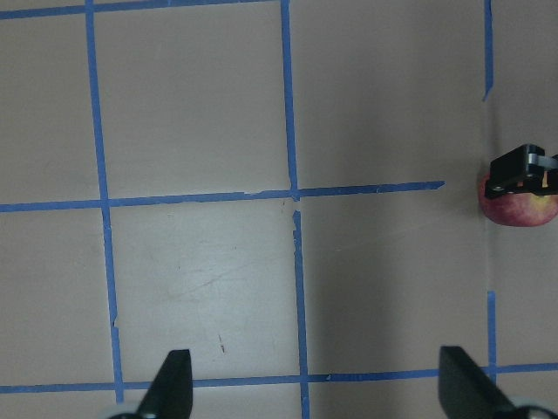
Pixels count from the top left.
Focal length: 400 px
<question>Looking at the wrist feed, should the fingers be moved up or down to point at the apple? Format: JSON</question>
<answer>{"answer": "up"}</answer>
<question>Left or right of the claw is the apple? Format: JSON</question>
<answer>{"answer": "right"}</answer>
<question>How much reach is still needed along the approach axis to get level with the apple? (Unit: meters) Format: JSON</question>
<answer>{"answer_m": 0.282}</answer>
